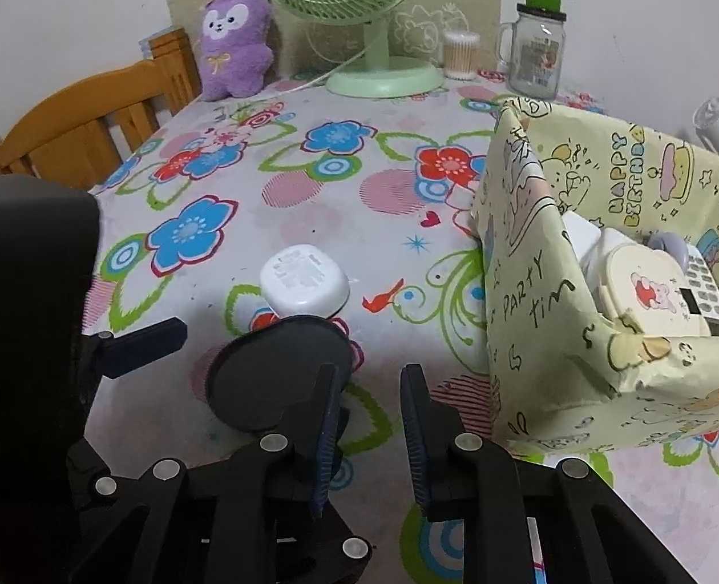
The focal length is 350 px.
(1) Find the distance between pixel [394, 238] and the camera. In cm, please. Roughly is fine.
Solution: 23
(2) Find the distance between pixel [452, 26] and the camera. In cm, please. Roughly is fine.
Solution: 45
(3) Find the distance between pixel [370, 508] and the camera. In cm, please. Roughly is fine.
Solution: 13
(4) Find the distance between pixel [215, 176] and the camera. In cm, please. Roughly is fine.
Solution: 32
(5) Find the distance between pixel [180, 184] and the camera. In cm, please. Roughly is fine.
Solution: 32
